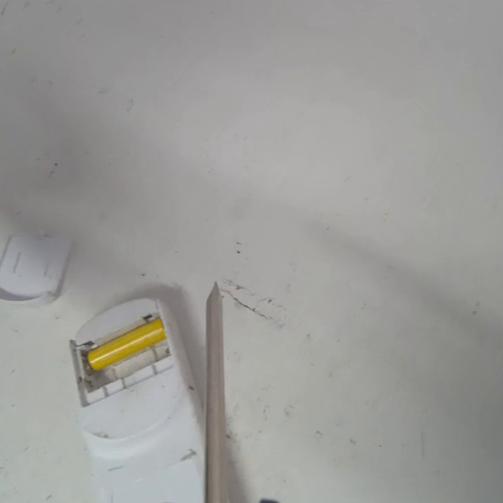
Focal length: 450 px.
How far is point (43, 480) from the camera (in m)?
0.223
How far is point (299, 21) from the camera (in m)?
0.287
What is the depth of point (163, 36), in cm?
31.8
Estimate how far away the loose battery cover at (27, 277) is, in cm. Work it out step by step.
Real size ≈ 4.0 cm
Endpoints: (23, 301), (37, 235)
Size in the image = √((37 − 23)² + (301 − 235)²) = 67 px
Depth = focal length × real size / size in the image = 450 × 4.0 / 67 = 26.9 cm
